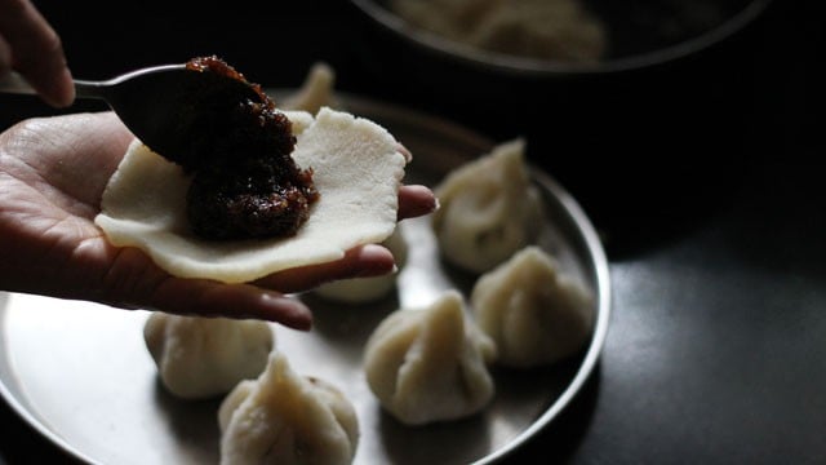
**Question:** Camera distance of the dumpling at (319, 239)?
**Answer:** ~48 cm

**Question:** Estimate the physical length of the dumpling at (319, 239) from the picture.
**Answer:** ~10 cm

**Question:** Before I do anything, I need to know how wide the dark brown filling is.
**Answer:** ~3 cm

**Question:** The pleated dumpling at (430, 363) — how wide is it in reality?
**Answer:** ~5 cm

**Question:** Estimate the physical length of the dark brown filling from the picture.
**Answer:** ~6 cm

